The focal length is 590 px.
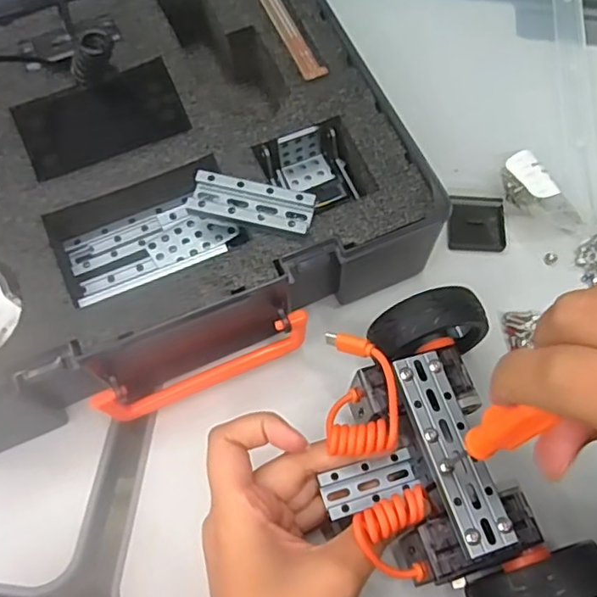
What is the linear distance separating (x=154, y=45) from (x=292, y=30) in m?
0.084

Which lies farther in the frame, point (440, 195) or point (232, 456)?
point (440, 195)

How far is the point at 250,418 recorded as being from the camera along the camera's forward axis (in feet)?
0.904

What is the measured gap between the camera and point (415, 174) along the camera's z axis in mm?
327

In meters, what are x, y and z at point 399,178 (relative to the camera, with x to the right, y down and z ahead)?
(0.056, -0.064, 0.326)

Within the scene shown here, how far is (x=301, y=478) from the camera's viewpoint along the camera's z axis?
279 millimetres

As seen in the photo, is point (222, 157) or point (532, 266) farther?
point (532, 266)

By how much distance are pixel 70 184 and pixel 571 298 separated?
267 millimetres

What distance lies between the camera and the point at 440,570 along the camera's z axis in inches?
9.77

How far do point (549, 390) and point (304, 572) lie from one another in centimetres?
14.6

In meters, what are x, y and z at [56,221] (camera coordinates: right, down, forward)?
(-0.127, -0.039, 0.331)

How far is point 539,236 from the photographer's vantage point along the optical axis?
0.387m

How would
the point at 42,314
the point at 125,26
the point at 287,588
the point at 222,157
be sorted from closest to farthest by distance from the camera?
the point at 287,588 → the point at 42,314 → the point at 222,157 → the point at 125,26

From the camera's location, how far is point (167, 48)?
1.211ft

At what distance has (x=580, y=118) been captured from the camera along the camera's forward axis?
428 millimetres

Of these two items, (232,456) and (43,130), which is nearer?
(232,456)

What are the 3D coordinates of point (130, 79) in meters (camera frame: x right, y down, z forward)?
(-0.096, -0.125, 0.363)

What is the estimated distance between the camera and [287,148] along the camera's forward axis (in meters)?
0.339

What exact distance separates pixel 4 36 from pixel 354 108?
210 millimetres

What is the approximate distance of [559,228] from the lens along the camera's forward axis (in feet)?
1.264

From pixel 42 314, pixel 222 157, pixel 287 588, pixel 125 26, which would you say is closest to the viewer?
pixel 287 588

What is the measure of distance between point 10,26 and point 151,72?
9.5 cm

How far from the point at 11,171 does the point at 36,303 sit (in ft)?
0.256
